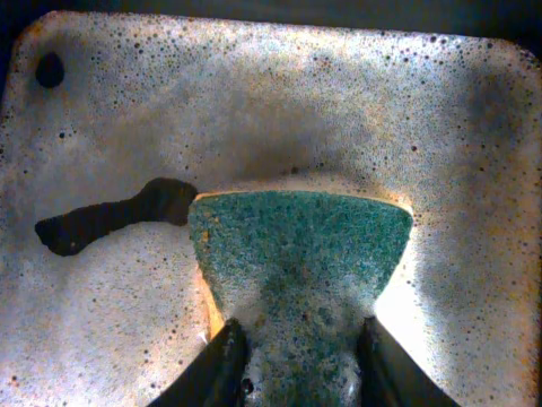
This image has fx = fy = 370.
- Checking: how far is pixel [188, 176] from pixel [63, 48] in mm? A rough figure will do.
= 63
- What's the camera depth reading for pixel [188, 176] in mm? A rough figure will do.
= 118
- How far is it from pixel [141, 196] over to pixel [67, 114] in mm? A rough figure will do.
= 39
